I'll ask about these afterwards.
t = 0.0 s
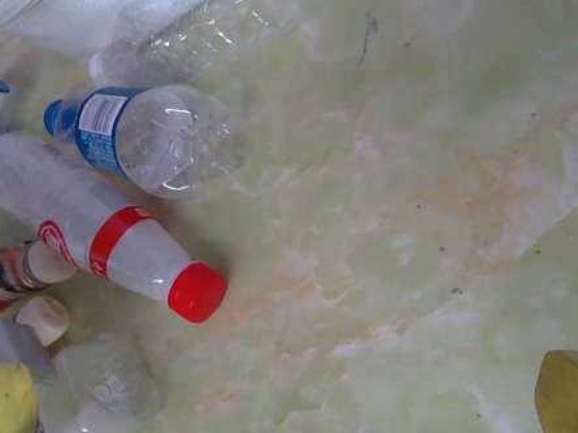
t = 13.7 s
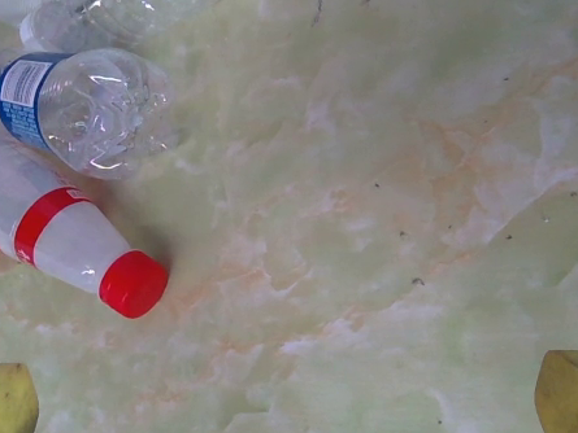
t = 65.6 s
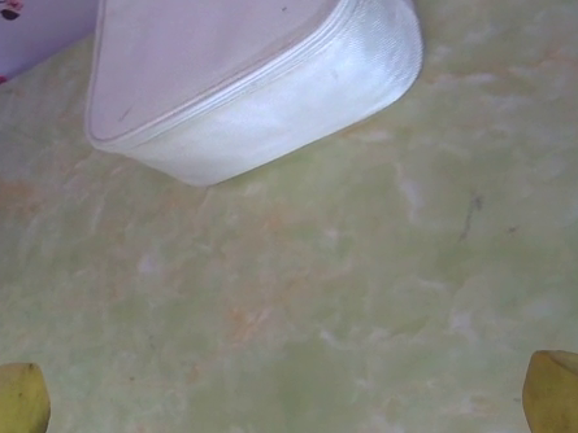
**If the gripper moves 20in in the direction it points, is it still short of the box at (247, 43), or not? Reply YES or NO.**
NO

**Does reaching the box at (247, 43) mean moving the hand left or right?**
Easy: left.

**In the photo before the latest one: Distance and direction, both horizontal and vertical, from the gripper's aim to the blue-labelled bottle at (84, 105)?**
Approximately 3.6in to the left and 0.3in up.

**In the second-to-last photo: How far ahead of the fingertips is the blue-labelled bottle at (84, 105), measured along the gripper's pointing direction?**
6.2in from the fingertips.

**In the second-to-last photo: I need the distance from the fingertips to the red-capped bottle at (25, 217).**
I'd put it at 8.4in.

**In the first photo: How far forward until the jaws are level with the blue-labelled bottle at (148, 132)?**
Around 7.4in to go.

